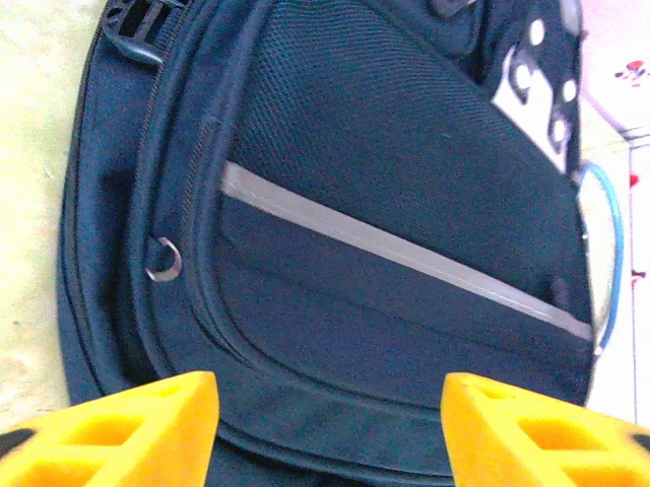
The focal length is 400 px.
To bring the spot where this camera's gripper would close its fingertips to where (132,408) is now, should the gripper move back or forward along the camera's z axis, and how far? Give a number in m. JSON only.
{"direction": "back", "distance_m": 0.024}

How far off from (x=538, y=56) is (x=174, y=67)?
0.23m

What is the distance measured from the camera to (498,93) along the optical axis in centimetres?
22.9

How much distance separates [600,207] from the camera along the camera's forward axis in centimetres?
57.5

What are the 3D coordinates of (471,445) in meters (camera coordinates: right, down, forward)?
(0.028, 0.039, 0.077)

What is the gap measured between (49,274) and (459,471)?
0.18 meters

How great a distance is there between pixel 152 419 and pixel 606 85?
2.333 feet

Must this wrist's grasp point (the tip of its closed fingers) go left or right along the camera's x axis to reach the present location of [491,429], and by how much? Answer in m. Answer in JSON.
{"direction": "right", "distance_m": 0.027}

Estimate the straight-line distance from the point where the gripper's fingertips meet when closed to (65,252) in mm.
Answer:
142

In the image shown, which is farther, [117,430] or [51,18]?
[51,18]

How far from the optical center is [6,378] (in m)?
0.17

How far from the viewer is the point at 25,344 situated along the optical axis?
17.2 centimetres

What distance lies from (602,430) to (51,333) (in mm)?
203

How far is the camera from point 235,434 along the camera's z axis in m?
0.16

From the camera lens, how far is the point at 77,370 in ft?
0.57

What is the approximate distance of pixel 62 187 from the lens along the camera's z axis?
0.18 m

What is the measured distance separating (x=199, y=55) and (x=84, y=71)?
8.7 centimetres

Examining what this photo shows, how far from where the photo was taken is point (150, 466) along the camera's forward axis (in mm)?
61

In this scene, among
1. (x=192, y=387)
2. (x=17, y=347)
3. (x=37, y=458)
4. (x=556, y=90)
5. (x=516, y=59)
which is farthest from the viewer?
(x=556, y=90)

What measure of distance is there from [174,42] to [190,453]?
0.14m

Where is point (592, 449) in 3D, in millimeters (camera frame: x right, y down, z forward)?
(43, 33, 63)

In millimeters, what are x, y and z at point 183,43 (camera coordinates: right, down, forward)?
(-52, -73, 145)

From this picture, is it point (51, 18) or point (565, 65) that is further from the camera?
point (565, 65)

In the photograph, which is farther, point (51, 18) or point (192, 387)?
point (51, 18)

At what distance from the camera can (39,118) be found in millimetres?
182

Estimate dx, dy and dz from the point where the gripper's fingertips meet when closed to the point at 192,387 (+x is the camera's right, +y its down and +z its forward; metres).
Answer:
(-0.028, -0.001, -0.015)

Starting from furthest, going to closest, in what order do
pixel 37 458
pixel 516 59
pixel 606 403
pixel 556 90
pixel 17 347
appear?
1. pixel 606 403
2. pixel 556 90
3. pixel 516 59
4. pixel 17 347
5. pixel 37 458
